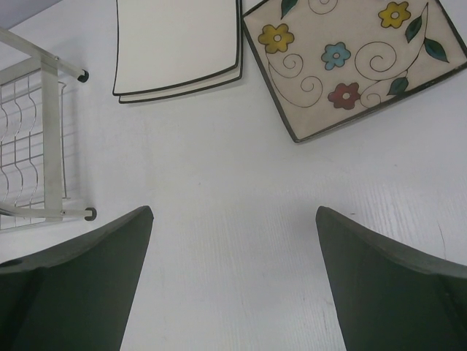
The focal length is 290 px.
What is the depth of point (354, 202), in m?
0.345
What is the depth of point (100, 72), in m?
0.520
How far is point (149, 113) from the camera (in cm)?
46.9
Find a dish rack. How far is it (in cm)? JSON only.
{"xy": [33, 175], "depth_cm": 55.2}
